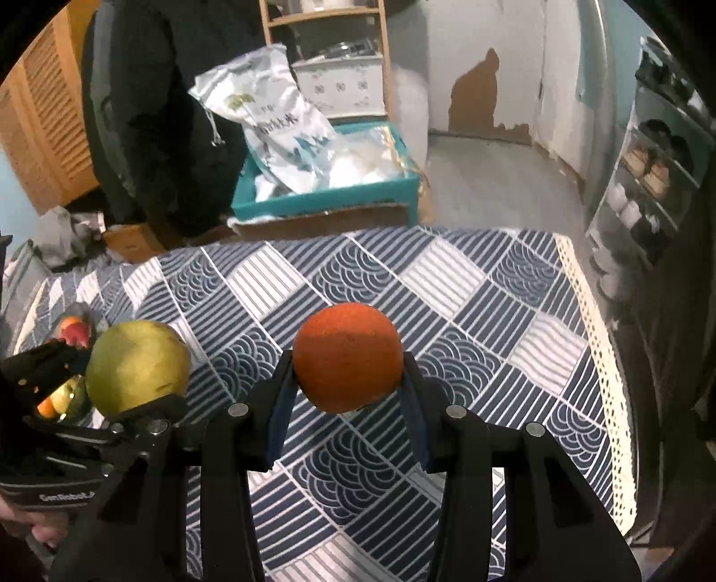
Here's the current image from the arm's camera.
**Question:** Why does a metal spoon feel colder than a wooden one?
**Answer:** Metal conducts heat away from your hand faster than wood does.

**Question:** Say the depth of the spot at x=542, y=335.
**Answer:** 22.9 centimeters

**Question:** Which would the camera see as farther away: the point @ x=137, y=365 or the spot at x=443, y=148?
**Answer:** the spot at x=443, y=148

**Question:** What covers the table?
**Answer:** The table is covered by a navy and white patterned cloth with a cream lace edge.

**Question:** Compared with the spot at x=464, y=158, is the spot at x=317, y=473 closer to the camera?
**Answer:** yes

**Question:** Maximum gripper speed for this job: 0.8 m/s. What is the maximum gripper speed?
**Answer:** 0.8 m/s

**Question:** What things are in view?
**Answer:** In view are round fruit-like objects, black grippers, a patterned tablecloth, a teal bin with plastic bags, a shoe rack and a dark jacket.

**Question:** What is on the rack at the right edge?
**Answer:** The rack at the right edge holds several pairs of shoes.

